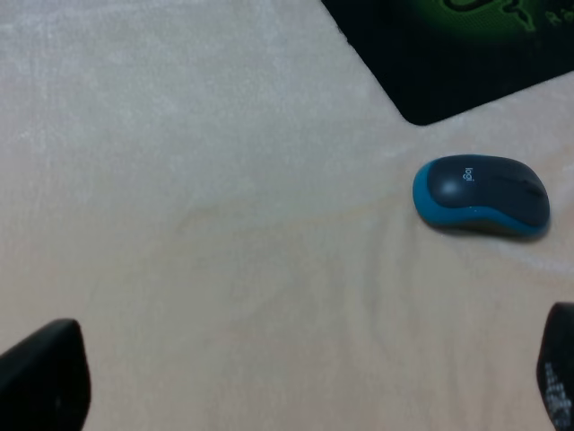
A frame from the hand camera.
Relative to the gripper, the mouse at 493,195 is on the right.
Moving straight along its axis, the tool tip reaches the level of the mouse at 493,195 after 24.6 cm.
